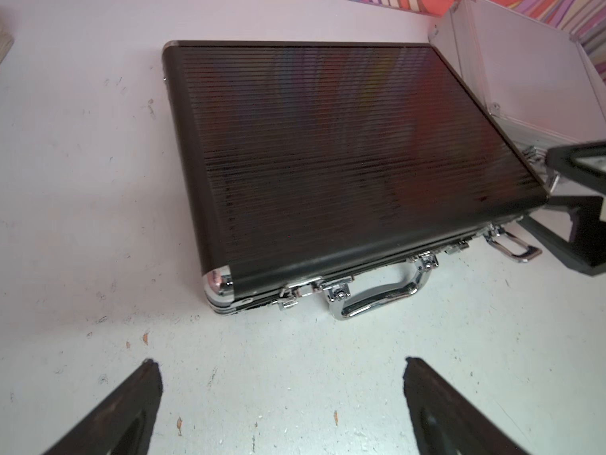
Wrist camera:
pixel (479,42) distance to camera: 35.6cm
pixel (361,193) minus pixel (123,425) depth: 13.5cm
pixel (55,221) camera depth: 19.7cm
